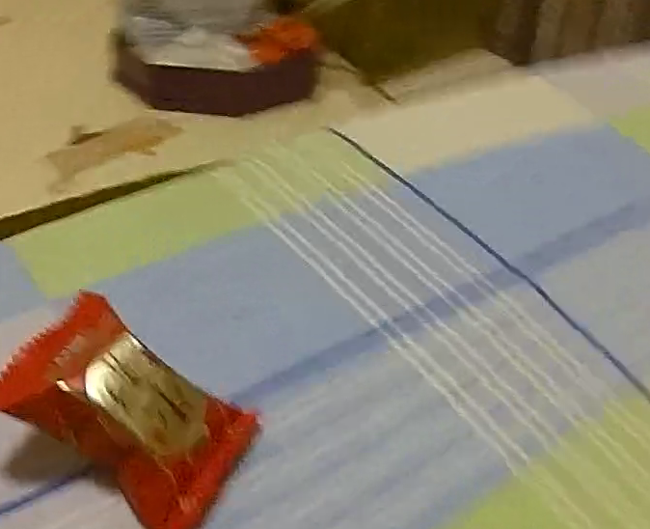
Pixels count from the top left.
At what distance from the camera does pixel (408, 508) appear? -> ~203 mm
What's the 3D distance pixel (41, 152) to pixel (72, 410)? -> ~746 mm
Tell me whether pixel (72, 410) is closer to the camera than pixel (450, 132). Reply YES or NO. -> YES
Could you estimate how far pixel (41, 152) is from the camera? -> ~846 mm
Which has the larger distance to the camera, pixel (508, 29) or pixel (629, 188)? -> pixel (508, 29)
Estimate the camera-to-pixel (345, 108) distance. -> ~977 mm
